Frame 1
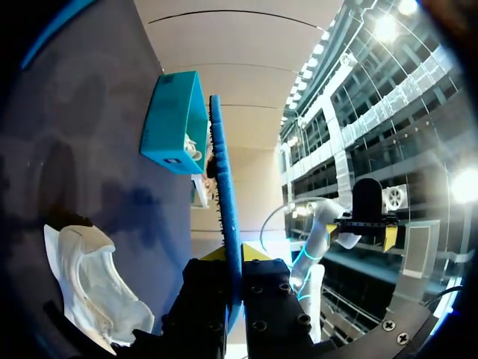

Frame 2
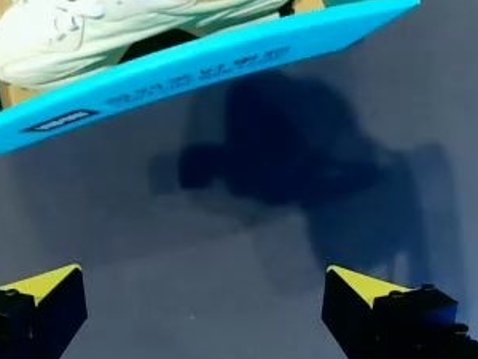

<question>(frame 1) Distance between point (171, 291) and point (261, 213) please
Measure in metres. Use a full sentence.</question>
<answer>Measured point to point, point (171, 291) and point (261, 213) are 1.981 meters apart.</answer>
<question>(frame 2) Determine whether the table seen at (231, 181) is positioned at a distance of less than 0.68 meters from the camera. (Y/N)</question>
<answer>Y</answer>
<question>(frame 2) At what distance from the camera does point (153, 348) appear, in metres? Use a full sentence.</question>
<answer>The camera sees point (153, 348) at a depth of 0.345 meters.</answer>
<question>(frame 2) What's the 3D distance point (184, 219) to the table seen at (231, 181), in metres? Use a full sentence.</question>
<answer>The table seen at (231, 181) lies at a distance from point (184, 219) of about 0.060 meters.</answer>
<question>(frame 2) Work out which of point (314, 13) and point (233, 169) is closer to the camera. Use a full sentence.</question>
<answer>Comparing point (314, 13) with point (233, 169), the nearer to the camera is point (314, 13).</answer>
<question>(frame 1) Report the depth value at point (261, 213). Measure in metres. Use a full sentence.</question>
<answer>Judging by eye, point (261, 213) is 2.406 meters from the camera.</answer>
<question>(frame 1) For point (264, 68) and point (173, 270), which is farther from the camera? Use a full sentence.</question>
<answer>Of the two, point (264, 68) and point (173, 270), the farther is point (264, 68).</answer>
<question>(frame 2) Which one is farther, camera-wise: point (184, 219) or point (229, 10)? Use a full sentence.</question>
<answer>Of point (184, 219) and point (229, 10), the one farther from the camera is point (184, 219).</answer>
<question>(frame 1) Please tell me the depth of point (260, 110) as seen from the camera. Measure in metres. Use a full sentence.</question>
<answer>From the lens, point (260, 110) is about 2.331 meters away.</answer>
